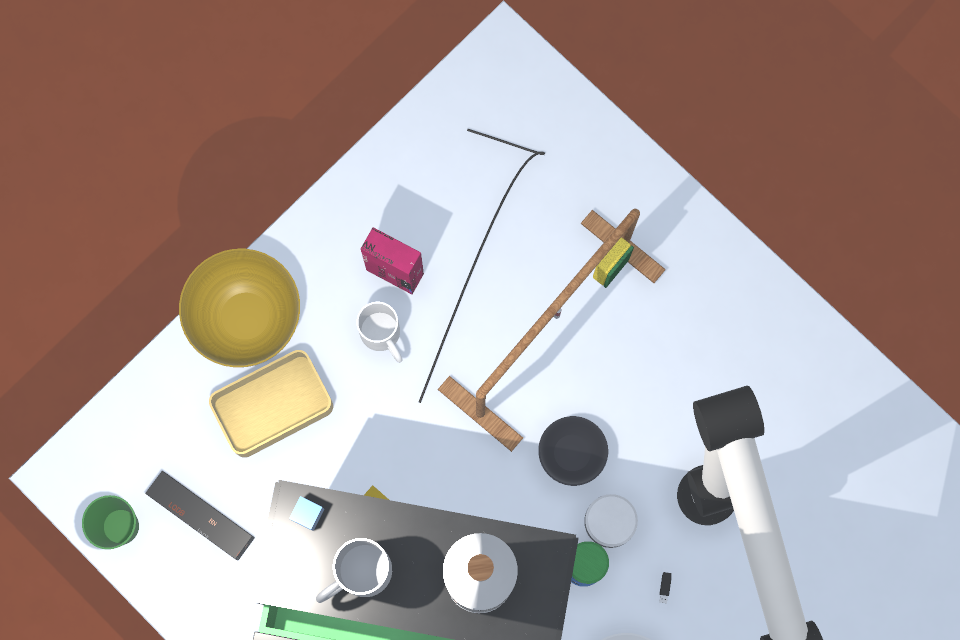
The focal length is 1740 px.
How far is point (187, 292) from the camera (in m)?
2.86
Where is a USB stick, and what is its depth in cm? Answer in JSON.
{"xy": [665, 587], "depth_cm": 282.7}
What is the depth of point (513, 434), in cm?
286.9
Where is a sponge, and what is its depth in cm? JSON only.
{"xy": [613, 262], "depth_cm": 278.5}
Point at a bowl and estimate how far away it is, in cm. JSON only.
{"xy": [239, 308], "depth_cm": 291.5}
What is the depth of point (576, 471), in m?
2.87
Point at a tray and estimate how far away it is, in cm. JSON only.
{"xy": [271, 403], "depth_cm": 288.6}
